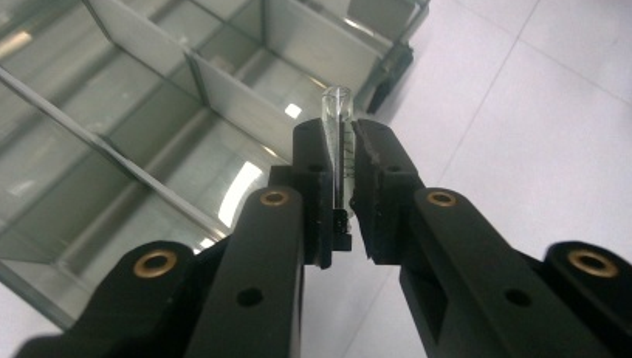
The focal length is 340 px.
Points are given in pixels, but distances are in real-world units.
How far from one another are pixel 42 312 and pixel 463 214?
160mm

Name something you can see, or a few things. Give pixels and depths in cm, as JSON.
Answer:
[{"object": "dark cap", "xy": [341, 222], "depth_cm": 9.8}]

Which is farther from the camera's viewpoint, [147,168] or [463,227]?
[147,168]

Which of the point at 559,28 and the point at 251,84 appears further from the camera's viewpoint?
the point at 559,28

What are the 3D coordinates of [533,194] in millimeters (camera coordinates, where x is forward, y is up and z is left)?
(181, -8, -118)

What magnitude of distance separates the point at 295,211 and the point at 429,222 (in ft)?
0.10

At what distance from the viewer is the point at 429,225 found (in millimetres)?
70

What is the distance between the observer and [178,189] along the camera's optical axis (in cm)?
15.5

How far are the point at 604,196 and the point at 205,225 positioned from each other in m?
0.21

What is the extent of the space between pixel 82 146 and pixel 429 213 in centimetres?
15.9

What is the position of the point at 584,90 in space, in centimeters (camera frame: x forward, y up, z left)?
(21.1, 5.6, -17.0)

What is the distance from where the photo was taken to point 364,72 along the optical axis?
0.16 metres

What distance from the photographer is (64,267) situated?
139 millimetres

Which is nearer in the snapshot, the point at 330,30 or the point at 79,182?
the point at 79,182

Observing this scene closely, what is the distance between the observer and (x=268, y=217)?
0.238ft

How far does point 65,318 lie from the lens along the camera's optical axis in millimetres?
134

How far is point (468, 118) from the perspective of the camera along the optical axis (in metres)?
0.19

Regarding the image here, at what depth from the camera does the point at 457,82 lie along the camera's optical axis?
0.20m
